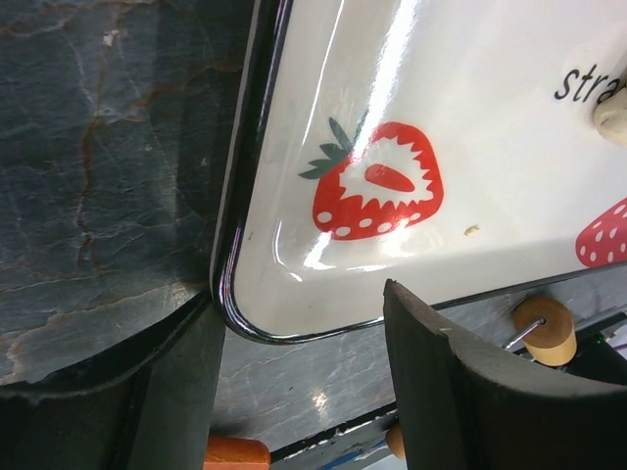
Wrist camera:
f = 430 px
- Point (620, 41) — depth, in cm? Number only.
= 15.5
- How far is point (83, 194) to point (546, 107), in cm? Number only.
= 16.1
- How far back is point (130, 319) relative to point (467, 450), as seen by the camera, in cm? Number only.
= 6.9
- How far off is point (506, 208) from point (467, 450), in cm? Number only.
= 15.2
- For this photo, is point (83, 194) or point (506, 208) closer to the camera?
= point (83, 194)
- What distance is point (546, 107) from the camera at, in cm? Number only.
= 16.1
